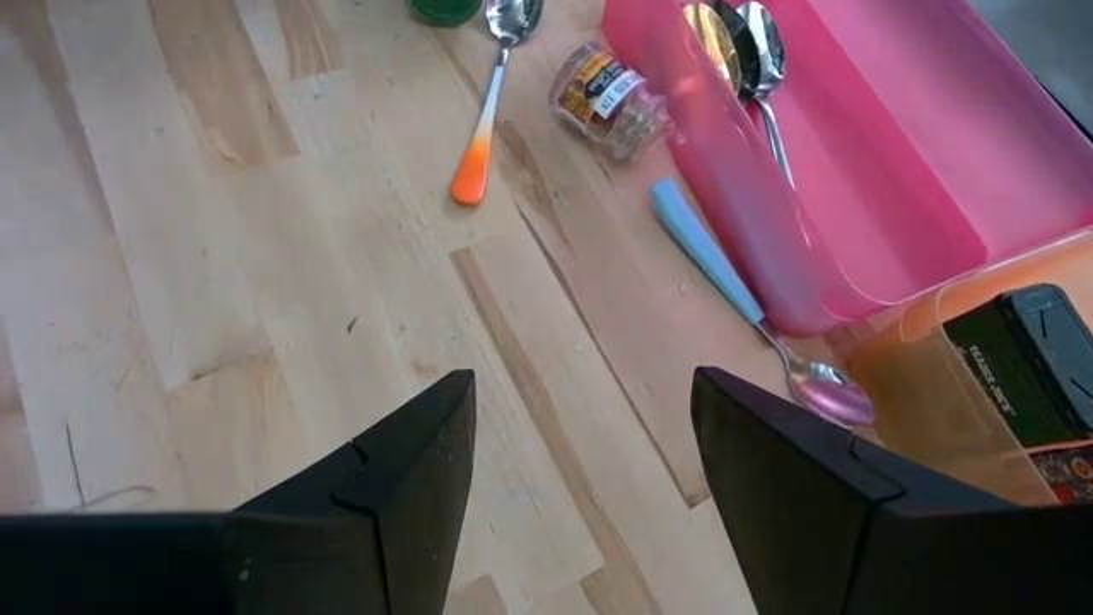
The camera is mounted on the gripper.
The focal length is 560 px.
1. Would rotating the camera to the right push the pink tray at (943, 156) further from the centre of view?
no
2. Does the pink tray at (943, 156) appear somewhere other than left of the photo's centre?
yes
